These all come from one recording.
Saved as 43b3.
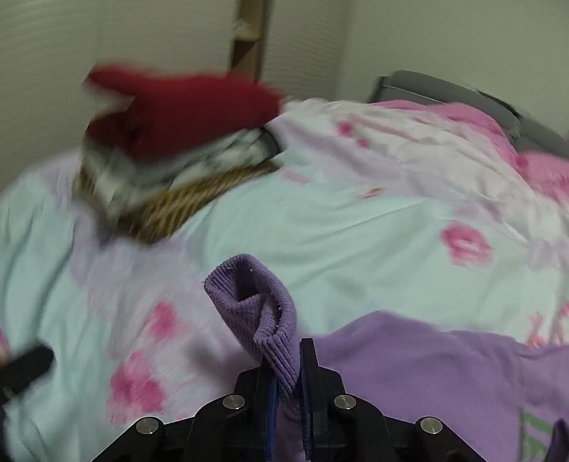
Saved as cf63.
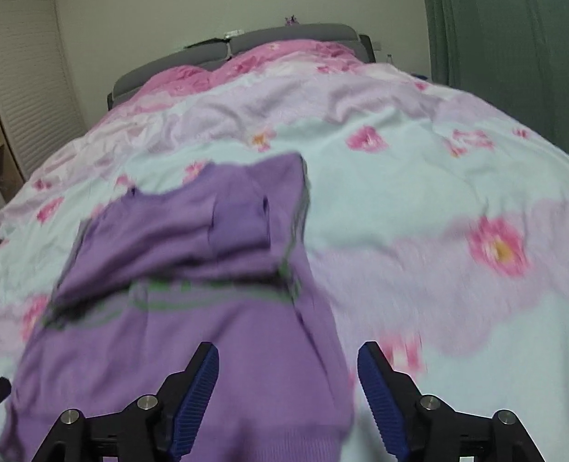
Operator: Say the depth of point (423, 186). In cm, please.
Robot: 30
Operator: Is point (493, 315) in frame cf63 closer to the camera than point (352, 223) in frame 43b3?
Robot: yep
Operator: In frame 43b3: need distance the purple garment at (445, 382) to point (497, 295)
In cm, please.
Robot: 13
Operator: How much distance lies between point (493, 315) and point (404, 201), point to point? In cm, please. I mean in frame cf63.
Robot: 15
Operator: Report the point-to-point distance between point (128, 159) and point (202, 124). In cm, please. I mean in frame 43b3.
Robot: 9
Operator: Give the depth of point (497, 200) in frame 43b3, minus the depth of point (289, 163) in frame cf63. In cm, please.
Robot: 6
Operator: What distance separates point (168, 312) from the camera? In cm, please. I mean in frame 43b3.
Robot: 18
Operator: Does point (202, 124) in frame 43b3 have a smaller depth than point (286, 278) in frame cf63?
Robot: nope
